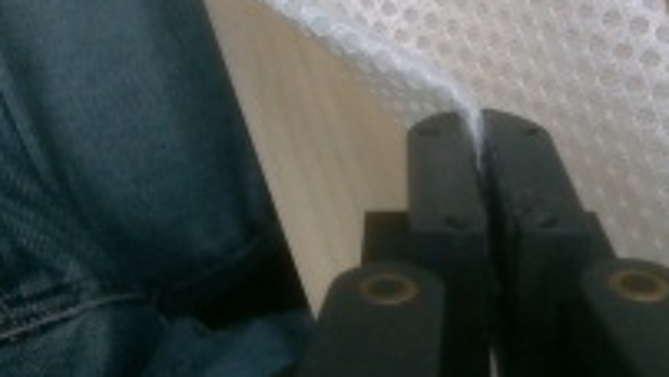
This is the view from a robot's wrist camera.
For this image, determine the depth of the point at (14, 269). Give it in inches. 8.5 in.
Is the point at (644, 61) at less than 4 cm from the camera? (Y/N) N.
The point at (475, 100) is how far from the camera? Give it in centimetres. 11.3 cm.
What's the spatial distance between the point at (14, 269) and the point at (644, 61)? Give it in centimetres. 18.1 cm.
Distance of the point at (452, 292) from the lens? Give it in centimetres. 7.9 cm.
